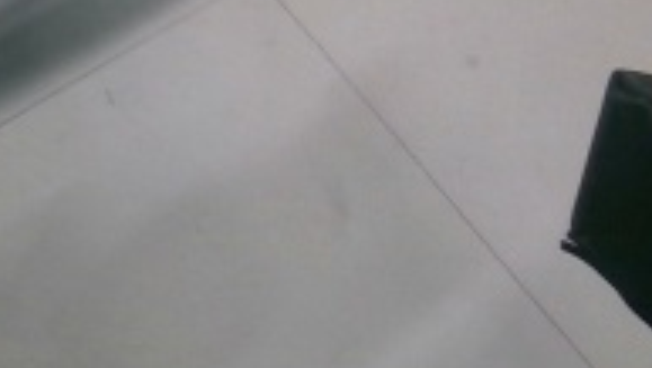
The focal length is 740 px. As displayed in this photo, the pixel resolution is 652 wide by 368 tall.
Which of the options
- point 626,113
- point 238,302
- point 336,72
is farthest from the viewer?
point 336,72

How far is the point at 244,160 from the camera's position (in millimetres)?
139

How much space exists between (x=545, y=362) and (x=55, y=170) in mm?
95

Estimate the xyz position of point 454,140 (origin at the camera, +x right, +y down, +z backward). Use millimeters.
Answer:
(25, -9, -154)

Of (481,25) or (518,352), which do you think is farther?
(481,25)

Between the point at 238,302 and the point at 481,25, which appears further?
the point at 481,25

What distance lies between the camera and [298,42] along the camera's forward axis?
0.152 metres

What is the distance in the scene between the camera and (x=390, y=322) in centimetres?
13.7

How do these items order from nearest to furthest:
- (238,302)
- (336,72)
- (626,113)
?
(626,113)
(238,302)
(336,72)

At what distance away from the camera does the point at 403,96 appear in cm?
15.4

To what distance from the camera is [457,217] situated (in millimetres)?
148

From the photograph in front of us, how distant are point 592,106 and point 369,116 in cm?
4.9

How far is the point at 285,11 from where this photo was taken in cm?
15.3

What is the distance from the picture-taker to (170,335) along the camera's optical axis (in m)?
0.124

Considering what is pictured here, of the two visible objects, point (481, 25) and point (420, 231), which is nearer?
point (420, 231)

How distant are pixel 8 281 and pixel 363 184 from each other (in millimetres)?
68

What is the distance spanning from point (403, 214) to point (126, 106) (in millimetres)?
57

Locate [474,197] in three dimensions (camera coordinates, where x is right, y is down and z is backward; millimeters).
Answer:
(28, 3, -151)

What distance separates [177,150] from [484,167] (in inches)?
2.41

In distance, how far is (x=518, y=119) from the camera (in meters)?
0.160

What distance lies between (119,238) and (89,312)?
0.014m

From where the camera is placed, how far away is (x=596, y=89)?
16.9 centimetres

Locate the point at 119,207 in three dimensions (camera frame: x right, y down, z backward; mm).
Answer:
(-37, 4, -129)
